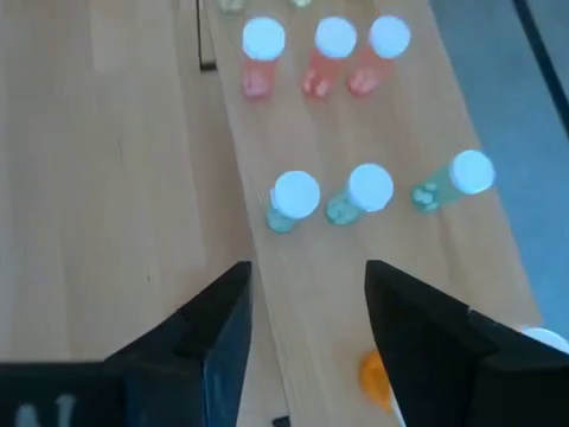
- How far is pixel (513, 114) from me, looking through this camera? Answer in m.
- Approximately 1.471 m
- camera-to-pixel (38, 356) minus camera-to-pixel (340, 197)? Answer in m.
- Approximately 0.078 m
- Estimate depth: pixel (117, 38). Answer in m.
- Approximately 0.448 m
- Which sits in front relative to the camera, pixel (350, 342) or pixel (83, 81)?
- Pixel (350, 342)
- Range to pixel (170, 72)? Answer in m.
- Approximately 0.449 m
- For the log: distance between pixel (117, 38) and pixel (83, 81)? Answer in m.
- Approximately 0.069 m
